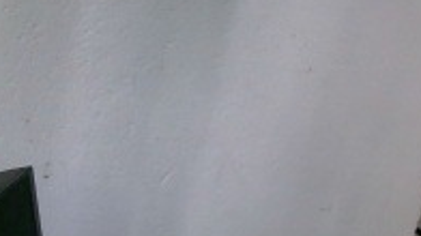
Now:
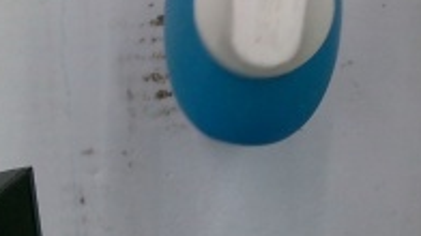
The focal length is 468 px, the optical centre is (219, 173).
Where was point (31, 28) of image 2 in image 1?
out of view
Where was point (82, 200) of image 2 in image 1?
out of view
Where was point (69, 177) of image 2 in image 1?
out of view
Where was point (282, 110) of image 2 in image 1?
moved
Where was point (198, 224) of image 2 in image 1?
[62, 39]
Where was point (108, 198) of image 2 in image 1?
out of view
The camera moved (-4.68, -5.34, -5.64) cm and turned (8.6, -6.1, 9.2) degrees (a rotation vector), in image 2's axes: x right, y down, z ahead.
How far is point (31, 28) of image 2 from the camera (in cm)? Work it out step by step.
In image 1: out of view, so can't triangulate
Estimated depth ≈ 28.9 cm
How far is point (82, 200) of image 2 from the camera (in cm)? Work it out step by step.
In image 1: out of view, so can't triangulate
Estimated depth ≈ 30.2 cm
